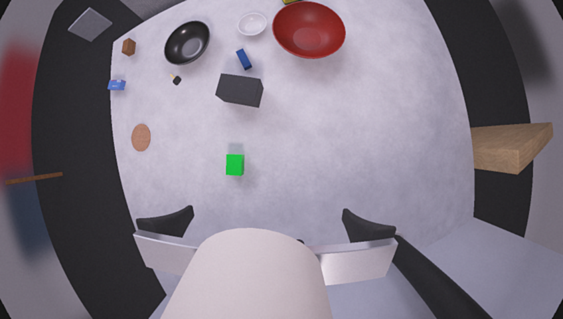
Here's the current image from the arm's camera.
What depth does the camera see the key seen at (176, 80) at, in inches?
19 in from the camera.

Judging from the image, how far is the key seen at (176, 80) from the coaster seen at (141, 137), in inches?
Estimated: 8 in.

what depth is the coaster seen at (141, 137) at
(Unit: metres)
Roughly 0.49 m.

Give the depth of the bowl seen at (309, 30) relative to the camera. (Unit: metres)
The camera is 0.46 m from the bowl seen at (309, 30).

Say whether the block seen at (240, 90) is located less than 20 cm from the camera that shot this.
No

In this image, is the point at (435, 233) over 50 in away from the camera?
No

